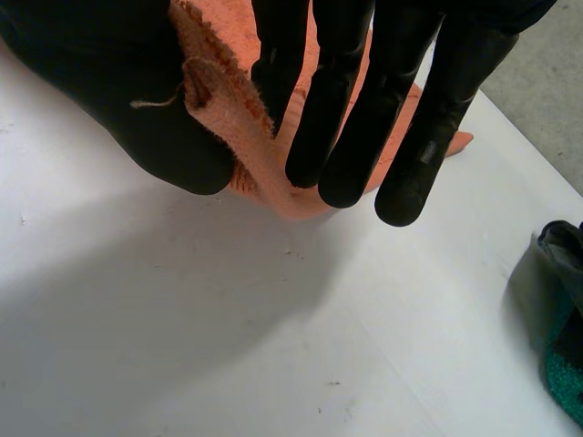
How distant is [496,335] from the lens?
0.747 feet

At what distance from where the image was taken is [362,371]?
161 mm

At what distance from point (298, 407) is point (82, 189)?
0.393ft

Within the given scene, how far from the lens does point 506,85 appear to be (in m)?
0.56

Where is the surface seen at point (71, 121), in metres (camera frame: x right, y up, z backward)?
(-0.095, 0.041, -0.156)

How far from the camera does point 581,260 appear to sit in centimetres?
27.6

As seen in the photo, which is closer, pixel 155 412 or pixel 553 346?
pixel 155 412

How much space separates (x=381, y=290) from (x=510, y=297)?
5.19 inches

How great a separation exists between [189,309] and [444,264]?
0.18m

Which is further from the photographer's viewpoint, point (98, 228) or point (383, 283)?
point (383, 283)

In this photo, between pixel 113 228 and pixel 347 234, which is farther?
pixel 347 234

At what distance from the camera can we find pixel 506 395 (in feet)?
0.66

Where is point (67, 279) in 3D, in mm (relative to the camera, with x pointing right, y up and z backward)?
(-75, -22, -121)

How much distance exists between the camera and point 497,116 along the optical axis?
540mm

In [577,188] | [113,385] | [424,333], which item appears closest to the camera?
[113,385]

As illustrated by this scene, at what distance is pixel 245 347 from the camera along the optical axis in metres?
0.14

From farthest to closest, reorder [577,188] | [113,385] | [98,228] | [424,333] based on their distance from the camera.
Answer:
[577,188]
[424,333]
[98,228]
[113,385]

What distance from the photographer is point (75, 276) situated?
0.404ft

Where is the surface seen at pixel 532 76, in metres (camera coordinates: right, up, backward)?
(0.366, 0.208, -0.533)

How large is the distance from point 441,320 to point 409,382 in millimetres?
52

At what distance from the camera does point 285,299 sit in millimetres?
161

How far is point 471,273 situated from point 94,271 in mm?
236

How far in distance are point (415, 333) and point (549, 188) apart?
40.5 centimetres
